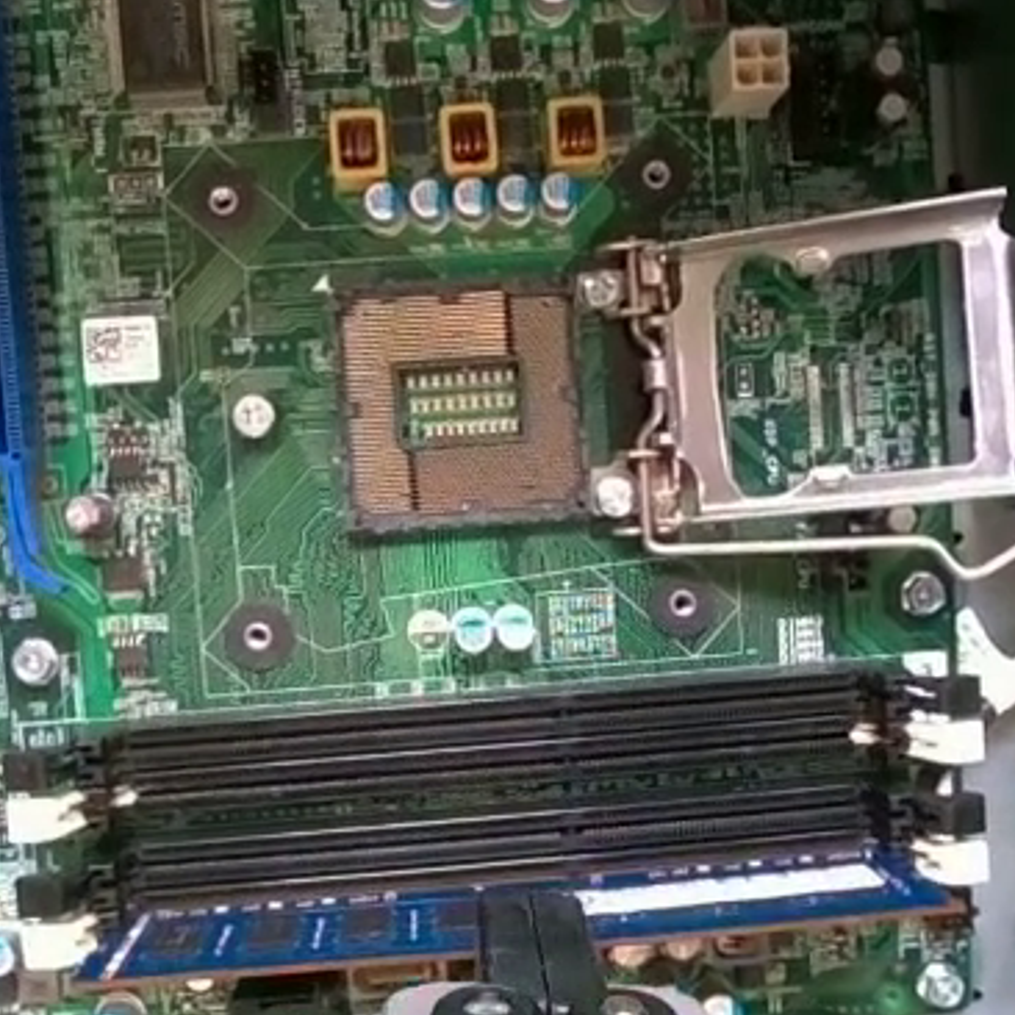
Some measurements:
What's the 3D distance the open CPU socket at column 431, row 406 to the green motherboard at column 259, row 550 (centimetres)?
Roughly 3.9 centimetres in a straight line.
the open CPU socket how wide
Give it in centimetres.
About 3.9 centimetres, judging by the image.
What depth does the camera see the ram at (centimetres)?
Estimated at 18.0 centimetres.
